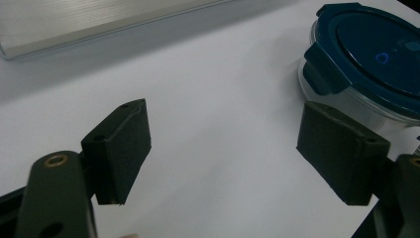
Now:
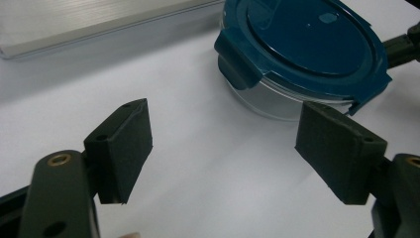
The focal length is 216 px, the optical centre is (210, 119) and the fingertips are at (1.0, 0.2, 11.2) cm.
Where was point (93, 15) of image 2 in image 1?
[91, 17]
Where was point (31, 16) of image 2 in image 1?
[31, 19]
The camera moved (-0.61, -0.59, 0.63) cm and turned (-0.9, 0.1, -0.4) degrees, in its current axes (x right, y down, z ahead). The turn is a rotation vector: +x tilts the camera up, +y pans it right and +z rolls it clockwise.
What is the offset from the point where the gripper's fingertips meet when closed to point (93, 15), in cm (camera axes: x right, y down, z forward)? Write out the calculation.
Same point in image 1: (91, 17)
Lens distortion: small
Without the rotation = (91, 17) rotated by (0.9, -0.1, 0.4) degrees = (90, 12)
Disparity in x = 90 - 93 = -3 px, too small to triangulate
Depth by eye ~ 21.6 cm
Right of the camera = (x - centre x) * depth / focal length = (93 - 210) * 21.6 / 216 = -11.7 cm
Down from the camera = (y - centre y) * depth / focal length = (15 - 119) * 21.6 / 216 = -10.4 cm
From the fingertips = (right, down, depth) - fingertips = (-11.7, -10.4, 21.6) - (1.0, 0.2, 11.2) = (-12.7, -10.6, 10.4) cm
Between the fingers? no
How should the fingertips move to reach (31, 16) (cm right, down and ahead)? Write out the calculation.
Same point in image 1: (31, 19)
Lens distortion: small
Without the rotation = (31, 19) rotated by (0.9, -0.1, 0.4) degrees = (30, 13)
Disparity in y = 13 - 16 = -3 px, too small to triangulate
Depth by eye ~ 20.0 cm
Right of the camera ~ -16.8 cm
Down from the camera ~ -9.6 cm
From the fingertips = (right, down, depth) - fingertips = (-16.8, -9.6, 20.0) - (1.0, 0.2, 11.2) = (-17.8, -9.8, 8.8) cm
Between the fingers? no
